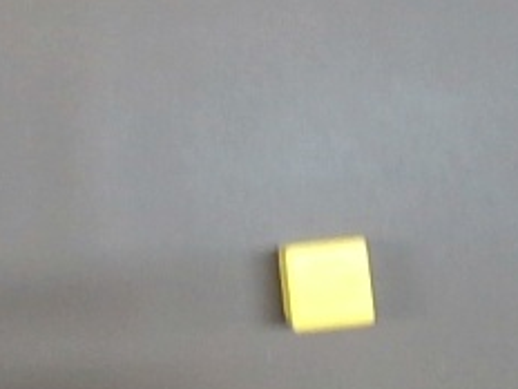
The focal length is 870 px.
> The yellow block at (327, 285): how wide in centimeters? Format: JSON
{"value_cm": 5.5}
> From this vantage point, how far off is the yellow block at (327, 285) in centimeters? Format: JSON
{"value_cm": 52.4}
